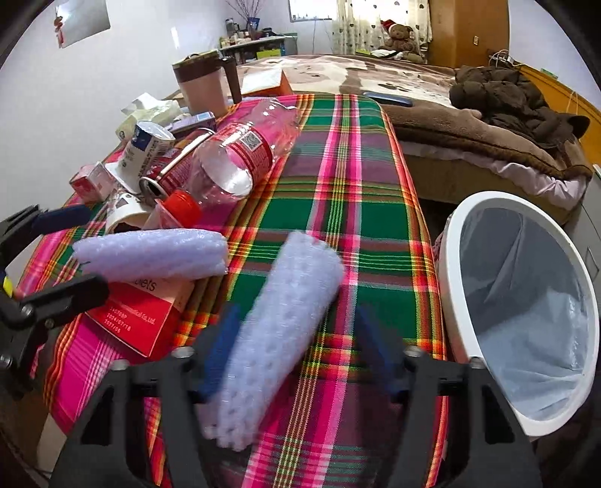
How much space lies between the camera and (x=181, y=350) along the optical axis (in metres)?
0.074

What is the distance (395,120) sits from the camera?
430mm

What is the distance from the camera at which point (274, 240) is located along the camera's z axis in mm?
163

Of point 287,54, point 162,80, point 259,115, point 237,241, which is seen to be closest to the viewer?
point 237,241

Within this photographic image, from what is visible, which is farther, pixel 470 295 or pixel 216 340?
pixel 470 295

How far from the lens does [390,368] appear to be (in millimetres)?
66

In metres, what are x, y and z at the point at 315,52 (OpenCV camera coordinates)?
(0.226, -2.103, 1.798)

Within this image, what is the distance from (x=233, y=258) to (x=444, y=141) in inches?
21.18

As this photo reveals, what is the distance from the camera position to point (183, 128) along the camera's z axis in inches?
8.14

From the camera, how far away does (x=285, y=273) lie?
11.4 centimetres

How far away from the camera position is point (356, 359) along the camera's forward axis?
106 mm

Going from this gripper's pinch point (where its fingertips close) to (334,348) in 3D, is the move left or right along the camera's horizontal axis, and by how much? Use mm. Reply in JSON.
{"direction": "right", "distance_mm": 19}

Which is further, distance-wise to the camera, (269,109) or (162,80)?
(162,80)

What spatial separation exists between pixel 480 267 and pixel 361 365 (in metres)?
0.249

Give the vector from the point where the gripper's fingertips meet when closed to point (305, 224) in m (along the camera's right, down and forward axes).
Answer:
(0.007, -0.055, 0.039)

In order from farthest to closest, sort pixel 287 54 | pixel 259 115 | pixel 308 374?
pixel 287 54 > pixel 259 115 > pixel 308 374

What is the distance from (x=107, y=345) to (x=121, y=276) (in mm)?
66

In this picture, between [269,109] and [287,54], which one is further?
[287,54]

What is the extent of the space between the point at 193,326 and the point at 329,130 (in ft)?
0.853

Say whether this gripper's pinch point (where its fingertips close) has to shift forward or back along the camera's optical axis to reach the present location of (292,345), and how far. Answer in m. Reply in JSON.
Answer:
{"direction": "back", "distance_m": 0.031}

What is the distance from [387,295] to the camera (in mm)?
126

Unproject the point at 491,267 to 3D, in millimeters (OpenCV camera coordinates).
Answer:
(261, 23, 224)

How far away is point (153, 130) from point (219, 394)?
0.746 ft

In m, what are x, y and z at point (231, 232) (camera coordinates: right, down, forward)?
(-0.048, -0.013, 0.172)

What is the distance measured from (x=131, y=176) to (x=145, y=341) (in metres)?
0.164

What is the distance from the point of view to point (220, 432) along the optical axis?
71 millimetres

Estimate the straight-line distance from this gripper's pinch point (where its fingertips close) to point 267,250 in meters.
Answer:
0.050
